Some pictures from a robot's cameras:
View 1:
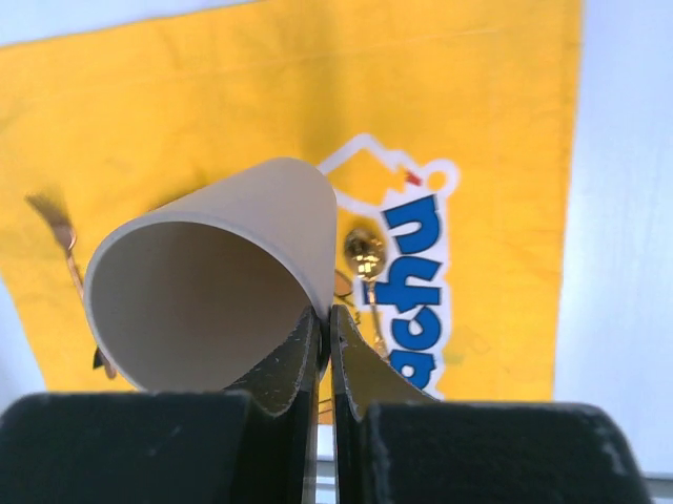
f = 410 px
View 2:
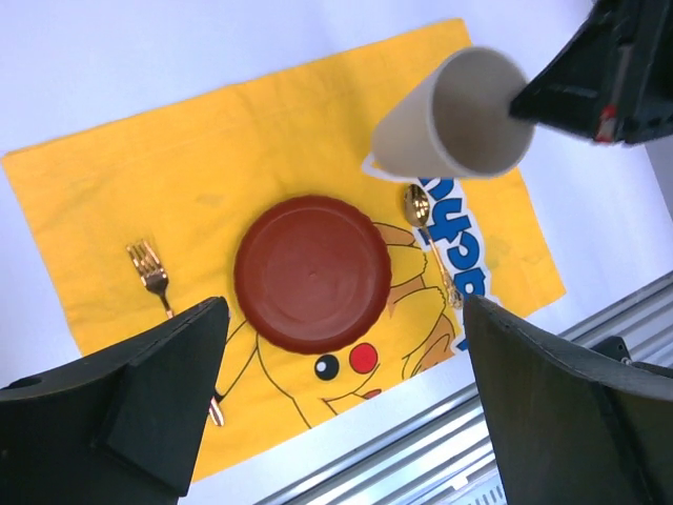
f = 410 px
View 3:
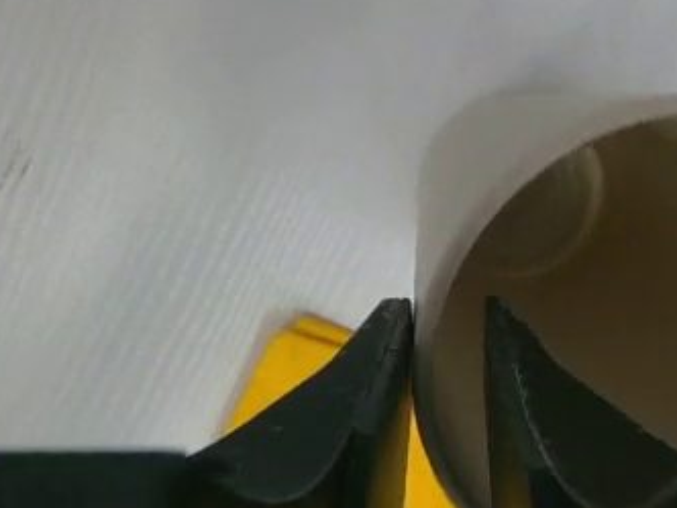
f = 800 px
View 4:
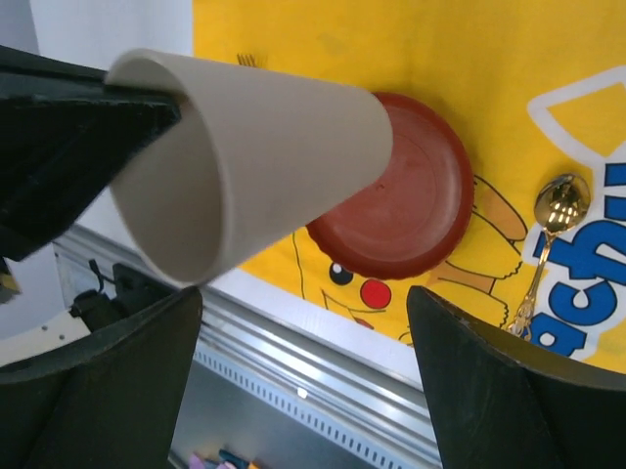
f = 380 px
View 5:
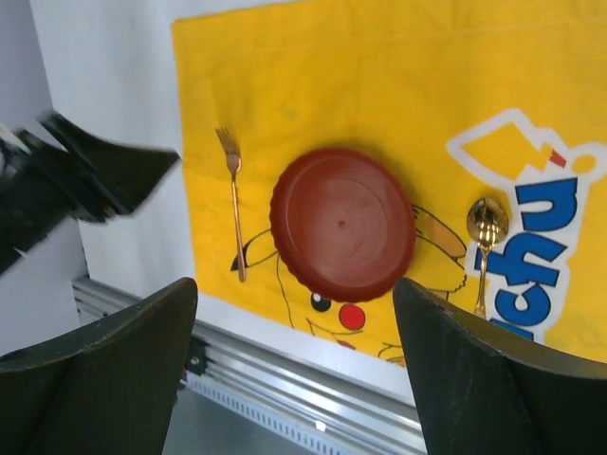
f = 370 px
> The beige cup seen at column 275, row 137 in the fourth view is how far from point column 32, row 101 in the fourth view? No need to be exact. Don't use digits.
Eight centimetres
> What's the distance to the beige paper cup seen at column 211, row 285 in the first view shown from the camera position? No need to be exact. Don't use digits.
Twenty centimetres
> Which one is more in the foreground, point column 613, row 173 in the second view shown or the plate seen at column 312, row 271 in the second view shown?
The plate seen at column 312, row 271 in the second view shown
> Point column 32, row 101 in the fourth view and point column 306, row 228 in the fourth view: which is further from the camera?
Point column 306, row 228 in the fourth view
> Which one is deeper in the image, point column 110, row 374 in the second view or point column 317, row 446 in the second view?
Point column 317, row 446 in the second view
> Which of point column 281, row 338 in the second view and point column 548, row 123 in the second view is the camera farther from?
Point column 281, row 338 in the second view
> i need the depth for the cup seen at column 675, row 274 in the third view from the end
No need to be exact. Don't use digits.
Eighteen centimetres
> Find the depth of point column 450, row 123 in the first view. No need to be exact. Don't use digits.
Thirty-one centimetres
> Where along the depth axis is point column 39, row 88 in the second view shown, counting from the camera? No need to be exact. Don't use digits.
Forty-one centimetres
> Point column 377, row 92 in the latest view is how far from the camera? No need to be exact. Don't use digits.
Thirty-six centimetres
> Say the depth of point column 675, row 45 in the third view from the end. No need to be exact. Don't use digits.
Twenty-four centimetres
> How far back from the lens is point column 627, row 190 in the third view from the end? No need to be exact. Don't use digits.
Twenty-one centimetres
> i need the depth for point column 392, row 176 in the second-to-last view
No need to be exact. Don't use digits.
Thirty-five centimetres
